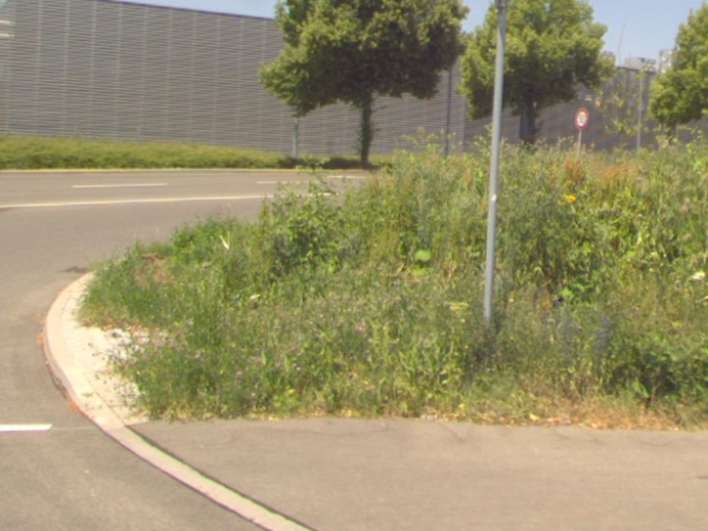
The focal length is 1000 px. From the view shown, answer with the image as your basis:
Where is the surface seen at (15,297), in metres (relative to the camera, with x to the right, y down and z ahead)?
(-3.76, 0.31, 12.01)

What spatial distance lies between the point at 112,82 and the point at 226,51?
6138 mm

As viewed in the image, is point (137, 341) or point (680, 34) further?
point (680, 34)

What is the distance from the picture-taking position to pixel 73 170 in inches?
1279

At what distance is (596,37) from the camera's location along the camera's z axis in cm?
4600

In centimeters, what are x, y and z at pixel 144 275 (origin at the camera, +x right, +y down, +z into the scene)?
(-253, 9, 1287)

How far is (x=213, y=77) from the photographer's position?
2129 inches

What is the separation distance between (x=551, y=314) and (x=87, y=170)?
2742 centimetres

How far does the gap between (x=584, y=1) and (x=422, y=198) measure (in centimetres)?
3734

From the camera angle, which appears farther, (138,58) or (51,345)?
(138,58)

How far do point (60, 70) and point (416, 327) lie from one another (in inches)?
1842

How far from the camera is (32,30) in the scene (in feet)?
166

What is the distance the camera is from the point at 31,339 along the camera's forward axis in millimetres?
9549

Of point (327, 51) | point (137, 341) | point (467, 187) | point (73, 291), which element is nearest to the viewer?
point (137, 341)

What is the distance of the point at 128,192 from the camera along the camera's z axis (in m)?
27.5

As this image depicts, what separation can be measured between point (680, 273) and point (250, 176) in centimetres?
2616

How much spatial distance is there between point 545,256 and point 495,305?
5.08 feet

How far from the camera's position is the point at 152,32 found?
173 feet

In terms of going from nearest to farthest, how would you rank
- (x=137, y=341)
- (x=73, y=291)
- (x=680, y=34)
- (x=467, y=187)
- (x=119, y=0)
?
(x=137, y=341) → (x=73, y=291) → (x=467, y=187) → (x=119, y=0) → (x=680, y=34)

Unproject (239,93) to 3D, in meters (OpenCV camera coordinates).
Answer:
(-6.02, -8.93, 54.69)

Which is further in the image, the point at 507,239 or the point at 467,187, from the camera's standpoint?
the point at 467,187

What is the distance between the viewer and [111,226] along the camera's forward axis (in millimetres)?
20519

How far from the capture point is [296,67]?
3931 centimetres
